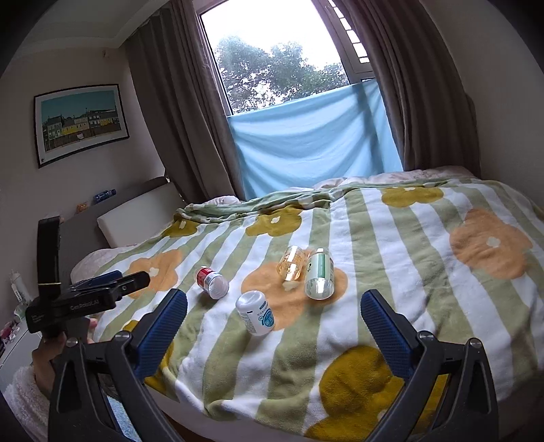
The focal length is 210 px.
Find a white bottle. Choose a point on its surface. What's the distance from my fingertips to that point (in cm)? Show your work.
Where the fingertips would meet: at (274, 290), depth: about 12.9 cm
White bottle: at (252, 306), depth: about 36.6 cm
Forward = object depth - fingertip depth = 36.6 - 12.9 = 23.7 cm
Right of the fingertips: about -3.8 cm
Down from the fingertips: about 9.8 cm
Straight-line distance = sqrt(forward^2 + right^2 + down^2) = sqrt(23.7^2 + (-3.8)^2 + 9.8^2) = 25.9 cm
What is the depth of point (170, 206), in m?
1.329
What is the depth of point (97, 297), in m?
0.129
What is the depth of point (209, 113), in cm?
114.9
